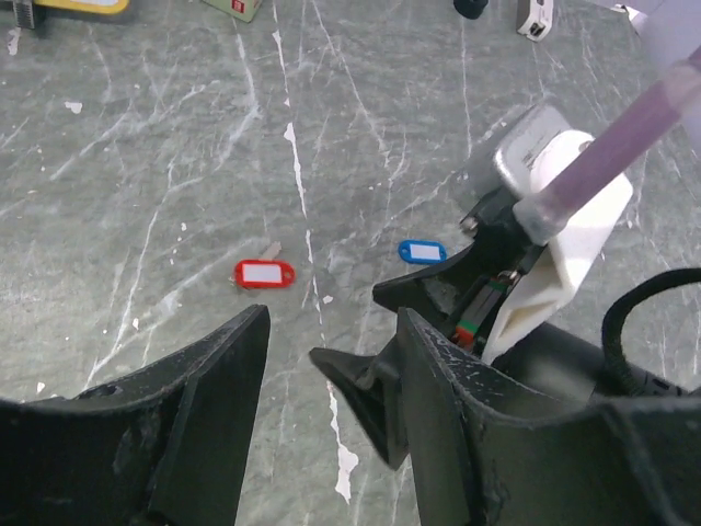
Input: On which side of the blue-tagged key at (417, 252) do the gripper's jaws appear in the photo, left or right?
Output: Left
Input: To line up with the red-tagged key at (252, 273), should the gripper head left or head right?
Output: Left
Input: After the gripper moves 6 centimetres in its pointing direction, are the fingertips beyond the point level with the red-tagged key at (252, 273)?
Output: No
